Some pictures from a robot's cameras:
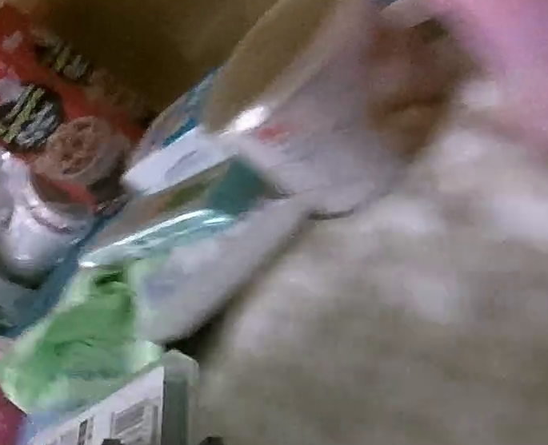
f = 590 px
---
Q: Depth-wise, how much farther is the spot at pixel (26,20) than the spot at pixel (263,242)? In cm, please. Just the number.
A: 21.5
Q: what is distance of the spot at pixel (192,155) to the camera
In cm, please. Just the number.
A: 35.6
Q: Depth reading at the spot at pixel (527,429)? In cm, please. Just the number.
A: 12.9
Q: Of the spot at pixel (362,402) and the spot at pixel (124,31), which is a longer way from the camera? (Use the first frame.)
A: spot at pixel (124,31)
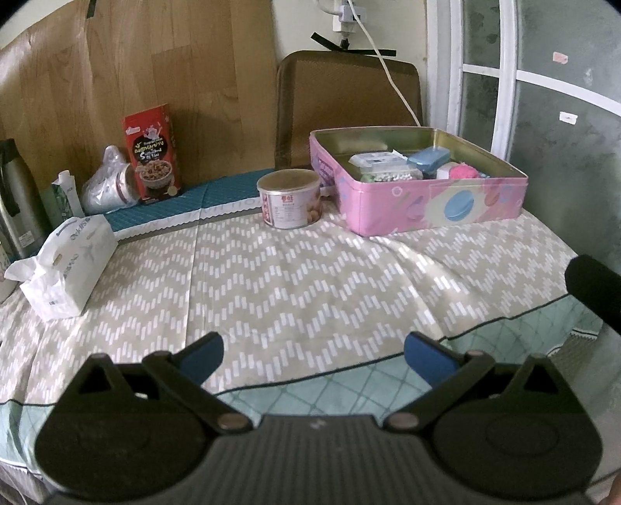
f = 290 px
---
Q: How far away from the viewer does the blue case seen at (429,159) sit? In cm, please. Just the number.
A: 48.1
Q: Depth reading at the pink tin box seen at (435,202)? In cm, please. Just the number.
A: 32.9
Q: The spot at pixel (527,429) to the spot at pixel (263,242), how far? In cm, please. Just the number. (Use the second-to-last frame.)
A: 14.8
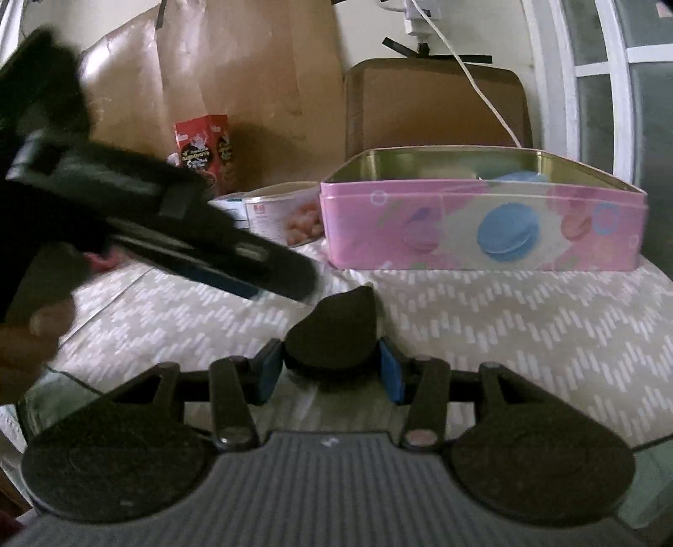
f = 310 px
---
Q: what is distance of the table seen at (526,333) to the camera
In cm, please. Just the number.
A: 14.9
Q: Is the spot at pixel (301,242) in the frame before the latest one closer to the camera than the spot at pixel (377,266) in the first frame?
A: no
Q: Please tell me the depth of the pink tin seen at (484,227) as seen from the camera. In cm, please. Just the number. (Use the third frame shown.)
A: 20.2
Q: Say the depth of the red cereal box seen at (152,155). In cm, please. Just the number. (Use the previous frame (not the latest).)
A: 44.3
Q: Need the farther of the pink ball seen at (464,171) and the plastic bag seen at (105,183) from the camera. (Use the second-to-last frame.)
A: plastic bag
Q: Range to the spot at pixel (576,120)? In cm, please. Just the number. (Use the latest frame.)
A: 40.5
